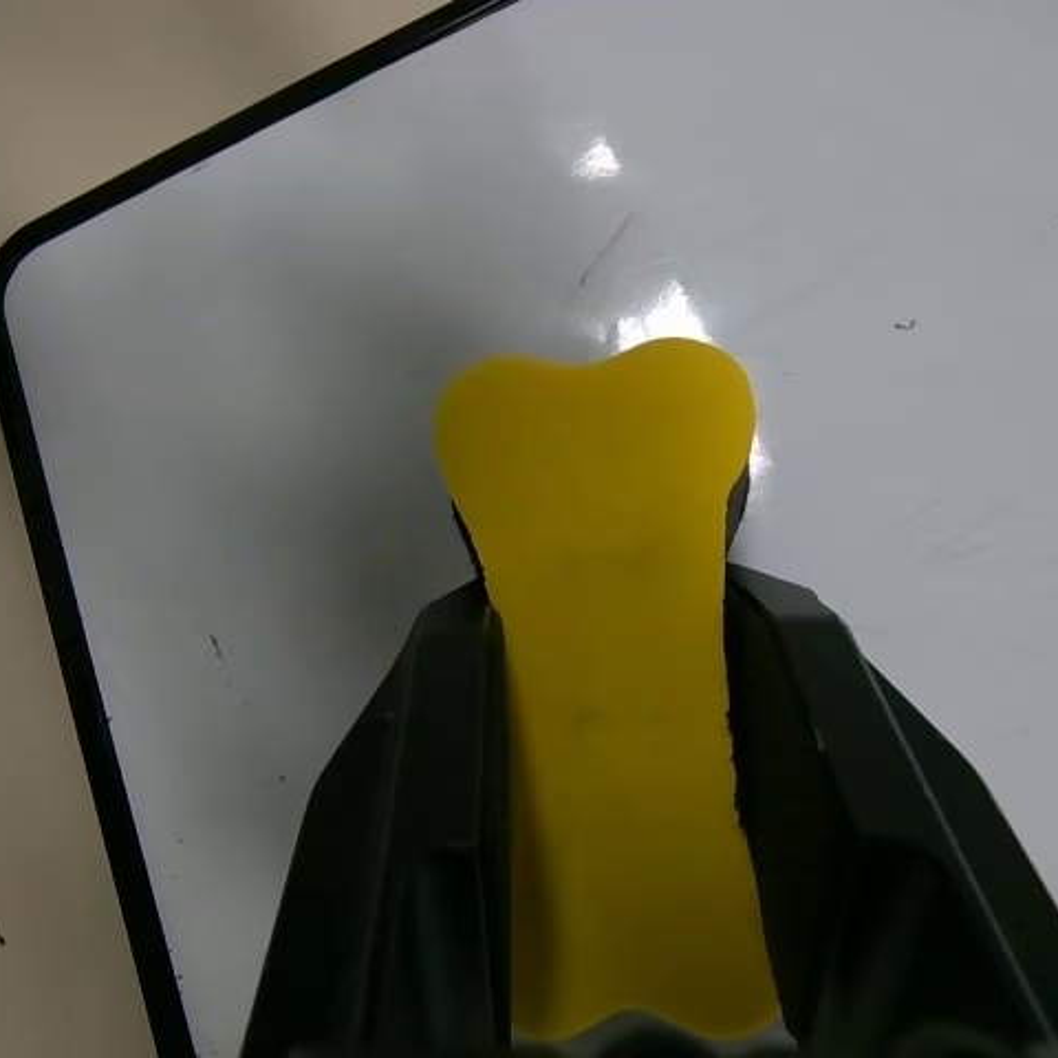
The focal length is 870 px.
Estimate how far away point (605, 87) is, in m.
0.113
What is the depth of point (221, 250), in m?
0.119
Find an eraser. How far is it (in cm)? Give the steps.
Position in the image: (605, 662)
Edges: (593, 365), (617, 1010)
Apparent span = √((617 − 593)² + (1010 − 365)²) = 645 px
True span ≈ 6.0 cm
Distance = focal length × true span ÷ apparent span = 870 × 6.0 ÷ 645 = 8.1 cm
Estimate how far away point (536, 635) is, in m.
0.083
